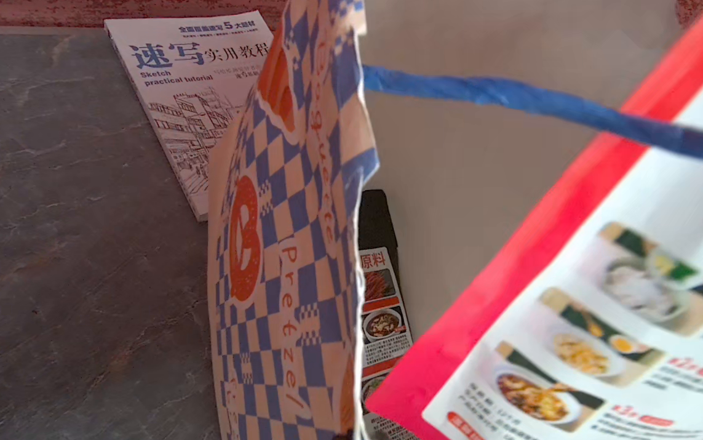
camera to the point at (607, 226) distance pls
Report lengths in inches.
3.9 inches.

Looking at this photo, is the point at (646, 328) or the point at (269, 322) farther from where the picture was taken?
The point at (269, 322).

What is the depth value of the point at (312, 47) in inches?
4.1 inches.

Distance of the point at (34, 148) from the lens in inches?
14.8 inches.

